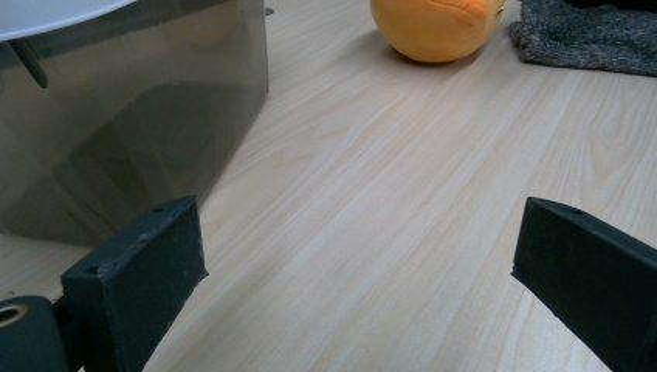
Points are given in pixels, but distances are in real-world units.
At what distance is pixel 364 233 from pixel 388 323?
0.173 feet

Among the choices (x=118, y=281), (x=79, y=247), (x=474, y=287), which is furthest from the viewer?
(x=79, y=247)

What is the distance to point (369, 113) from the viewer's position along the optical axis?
281 millimetres

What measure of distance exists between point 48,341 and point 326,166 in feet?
0.640

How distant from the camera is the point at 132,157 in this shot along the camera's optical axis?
0.469 ft

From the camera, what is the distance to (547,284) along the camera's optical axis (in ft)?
0.269

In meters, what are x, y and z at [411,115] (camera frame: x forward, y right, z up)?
(0.278, 0.068, 0.058)

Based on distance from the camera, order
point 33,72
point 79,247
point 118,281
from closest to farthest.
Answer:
point 118,281
point 33,72
point 79,247

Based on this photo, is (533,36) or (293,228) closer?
(293,228)

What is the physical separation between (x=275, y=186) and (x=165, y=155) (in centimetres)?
7.4

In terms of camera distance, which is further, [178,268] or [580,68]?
[580,68]

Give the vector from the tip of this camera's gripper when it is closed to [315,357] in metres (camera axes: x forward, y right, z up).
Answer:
(0.031, -0.015, -0.066)

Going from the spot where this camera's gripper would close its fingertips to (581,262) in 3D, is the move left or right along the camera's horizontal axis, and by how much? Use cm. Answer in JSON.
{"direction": "right", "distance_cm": 4.5}

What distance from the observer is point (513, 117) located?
0.891 ft

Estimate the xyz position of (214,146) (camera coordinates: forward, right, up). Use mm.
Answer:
(216, -73, 26)

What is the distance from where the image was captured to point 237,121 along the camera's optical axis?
247 millimetres

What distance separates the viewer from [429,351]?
14.5 cm

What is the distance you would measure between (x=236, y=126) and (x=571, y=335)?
0.227 m

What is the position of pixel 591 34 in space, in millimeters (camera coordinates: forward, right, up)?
(319, 251, 145)

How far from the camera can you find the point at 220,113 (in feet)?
0.712

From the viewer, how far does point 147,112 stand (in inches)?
5.82

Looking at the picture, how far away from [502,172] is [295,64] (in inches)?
9.18

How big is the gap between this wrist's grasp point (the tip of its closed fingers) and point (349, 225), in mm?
84

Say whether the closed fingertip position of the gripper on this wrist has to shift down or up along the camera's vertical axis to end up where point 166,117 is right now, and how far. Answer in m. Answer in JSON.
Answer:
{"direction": "up", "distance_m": 0.041}

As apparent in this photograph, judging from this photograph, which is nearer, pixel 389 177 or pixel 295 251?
pixel 295 251

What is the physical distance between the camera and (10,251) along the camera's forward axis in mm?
190

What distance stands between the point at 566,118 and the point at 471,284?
186 mm
